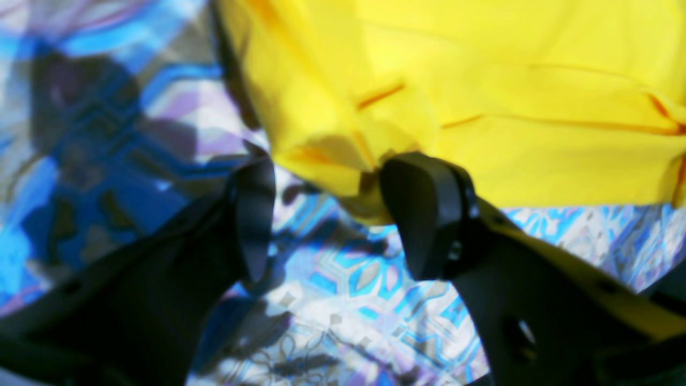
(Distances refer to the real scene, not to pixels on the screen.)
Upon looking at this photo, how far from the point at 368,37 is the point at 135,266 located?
99 millimetres

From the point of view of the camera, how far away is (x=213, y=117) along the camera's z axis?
0.103 metres

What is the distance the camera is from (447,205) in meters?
0.079

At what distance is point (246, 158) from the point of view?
0.111 metres

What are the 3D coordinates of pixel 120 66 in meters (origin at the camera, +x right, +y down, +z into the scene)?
(-0.069, -0.039, 0.088)

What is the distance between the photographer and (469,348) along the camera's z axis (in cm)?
22.4

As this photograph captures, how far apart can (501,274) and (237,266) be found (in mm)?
74

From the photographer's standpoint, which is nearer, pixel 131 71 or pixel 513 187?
pixel 131 71

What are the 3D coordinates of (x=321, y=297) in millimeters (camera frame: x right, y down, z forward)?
(-14, 53, 150)

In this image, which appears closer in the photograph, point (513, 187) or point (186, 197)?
point (186, 197)

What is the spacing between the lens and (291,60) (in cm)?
9.1

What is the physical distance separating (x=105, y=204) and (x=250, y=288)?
2.53 inches

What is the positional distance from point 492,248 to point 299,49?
81 millimetres

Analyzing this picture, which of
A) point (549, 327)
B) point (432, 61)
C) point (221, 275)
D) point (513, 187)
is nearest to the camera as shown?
point (549, 327)

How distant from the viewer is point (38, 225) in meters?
0.093

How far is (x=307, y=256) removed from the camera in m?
0.138

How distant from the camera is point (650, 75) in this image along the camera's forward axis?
18.0 centimetres

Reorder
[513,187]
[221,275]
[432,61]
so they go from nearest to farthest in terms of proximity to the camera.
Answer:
[221,275] → [432,61] → [513,187]

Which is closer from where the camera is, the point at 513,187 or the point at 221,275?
the point at 221,275

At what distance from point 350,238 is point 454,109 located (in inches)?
3.02

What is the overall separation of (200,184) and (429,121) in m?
0.095

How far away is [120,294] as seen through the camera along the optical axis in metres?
0.055

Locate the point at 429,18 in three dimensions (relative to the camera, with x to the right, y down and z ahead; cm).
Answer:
(3.4, -7.4, 12.2)
